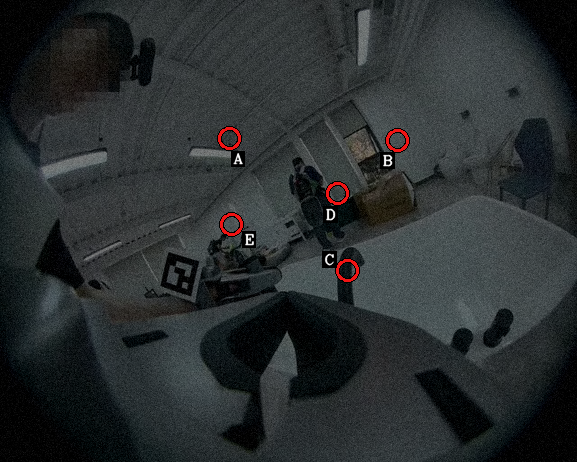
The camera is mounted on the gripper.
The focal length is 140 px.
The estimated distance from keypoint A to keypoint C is 10.3 ft.
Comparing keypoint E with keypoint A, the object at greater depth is keypoint E.
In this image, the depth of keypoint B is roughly 7.5 ft.
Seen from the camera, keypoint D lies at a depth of 11.0 ft.
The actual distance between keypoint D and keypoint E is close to 11.9 ft.
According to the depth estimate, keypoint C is 0.7 ft from the camera.
